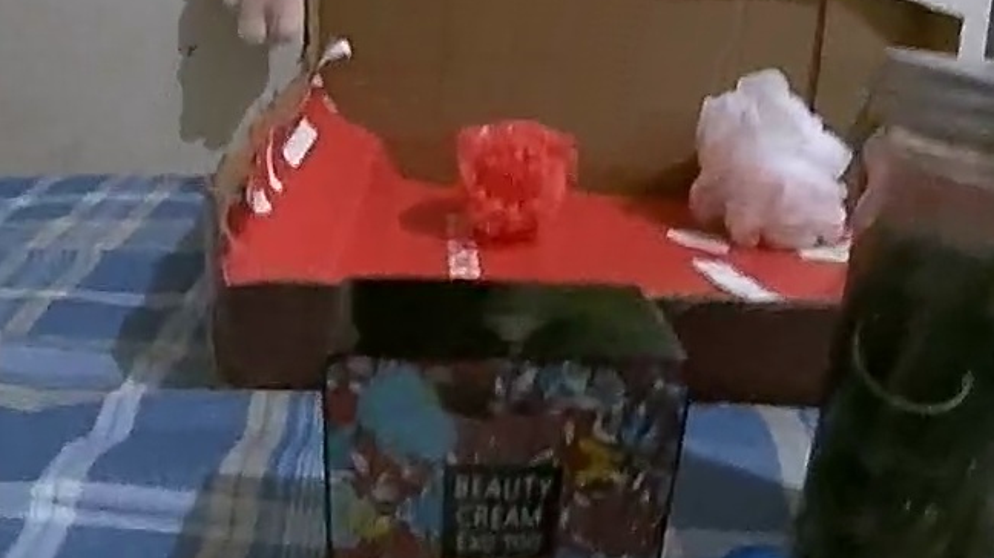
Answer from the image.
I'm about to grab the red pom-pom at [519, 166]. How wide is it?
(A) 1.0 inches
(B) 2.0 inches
B
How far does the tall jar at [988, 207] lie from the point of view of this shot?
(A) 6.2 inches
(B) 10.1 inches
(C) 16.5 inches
A
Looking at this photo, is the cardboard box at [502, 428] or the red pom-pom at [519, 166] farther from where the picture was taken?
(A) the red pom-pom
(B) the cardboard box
A
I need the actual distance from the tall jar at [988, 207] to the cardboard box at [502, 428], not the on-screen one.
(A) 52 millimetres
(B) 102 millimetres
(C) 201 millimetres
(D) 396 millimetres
B
